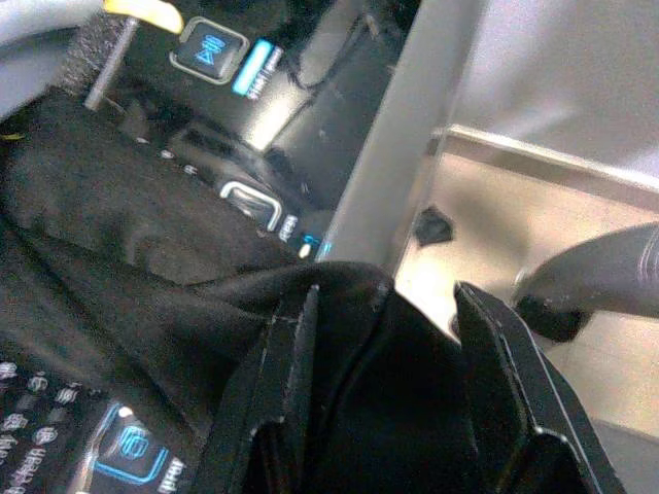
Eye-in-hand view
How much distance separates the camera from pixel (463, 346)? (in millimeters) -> Pixel (463, 346) sits about 94 mm away.
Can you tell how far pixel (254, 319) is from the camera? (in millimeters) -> That's 97 mm.
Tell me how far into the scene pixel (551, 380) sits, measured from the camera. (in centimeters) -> 7.1 cm.
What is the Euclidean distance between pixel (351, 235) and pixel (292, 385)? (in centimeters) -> About 8.1 cm, straight-line.
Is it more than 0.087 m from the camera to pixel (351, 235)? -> yes
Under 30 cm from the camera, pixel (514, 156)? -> no
